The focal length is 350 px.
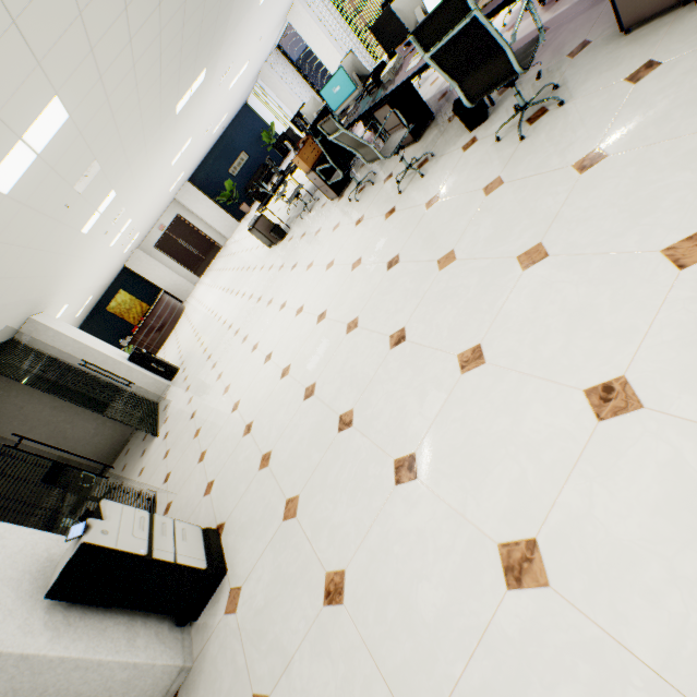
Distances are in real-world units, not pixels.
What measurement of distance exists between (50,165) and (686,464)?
5.57 m

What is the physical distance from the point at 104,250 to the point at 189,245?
880 cm

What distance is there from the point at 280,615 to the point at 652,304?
2.55 m

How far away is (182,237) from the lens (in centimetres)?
1761

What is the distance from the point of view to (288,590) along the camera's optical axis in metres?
2.16

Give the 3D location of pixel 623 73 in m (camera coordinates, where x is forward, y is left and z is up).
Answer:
(2.44, -1.91, 1.92)

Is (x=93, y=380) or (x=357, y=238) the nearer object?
(x=357, y=238)

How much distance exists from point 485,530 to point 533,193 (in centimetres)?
222

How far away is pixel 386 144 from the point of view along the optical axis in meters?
4.17

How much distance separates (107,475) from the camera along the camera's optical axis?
8.40 metres

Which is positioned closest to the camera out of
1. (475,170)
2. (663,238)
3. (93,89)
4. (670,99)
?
(663,238)

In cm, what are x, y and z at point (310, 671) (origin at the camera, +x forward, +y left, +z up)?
(176, 19, -163)

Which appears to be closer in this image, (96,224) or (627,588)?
(627,588)

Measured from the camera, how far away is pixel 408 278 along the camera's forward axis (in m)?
3.08

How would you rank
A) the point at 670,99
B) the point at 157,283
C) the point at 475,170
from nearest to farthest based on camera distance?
the point at 670,99, the point at 475,170, the point at 157,283

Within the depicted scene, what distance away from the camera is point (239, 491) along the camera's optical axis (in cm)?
327

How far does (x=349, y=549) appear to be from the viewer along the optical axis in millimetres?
1987

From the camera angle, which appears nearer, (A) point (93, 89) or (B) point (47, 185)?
(A) point (93, 89)

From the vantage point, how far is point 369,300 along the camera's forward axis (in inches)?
134

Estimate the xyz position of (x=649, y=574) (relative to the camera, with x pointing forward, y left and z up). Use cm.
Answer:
(109, -94, -71)

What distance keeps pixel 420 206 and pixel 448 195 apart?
1.26 ft

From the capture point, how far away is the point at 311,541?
224 cm

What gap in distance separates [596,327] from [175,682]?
3444 mm
